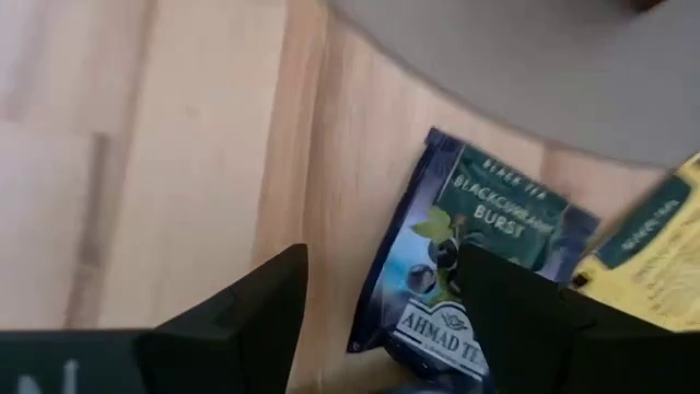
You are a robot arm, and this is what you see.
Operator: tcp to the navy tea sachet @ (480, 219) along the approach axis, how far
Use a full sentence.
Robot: For the fingertips to be even with the navy tea sachet @ (480, 219), the arm must advance 0.007 m.
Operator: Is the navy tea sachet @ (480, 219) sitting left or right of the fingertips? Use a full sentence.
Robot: In the photo, the navy tea sachet @ (480, 219) is found to the right of the gripper.
